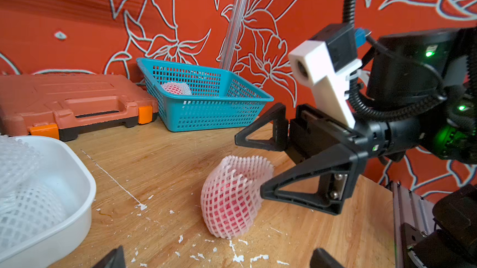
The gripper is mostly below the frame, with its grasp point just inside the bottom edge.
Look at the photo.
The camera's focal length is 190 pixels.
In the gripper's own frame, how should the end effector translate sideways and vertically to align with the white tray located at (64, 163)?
0.210 metres left, 0.039 metres down
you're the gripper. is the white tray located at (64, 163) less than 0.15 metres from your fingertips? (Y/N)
N
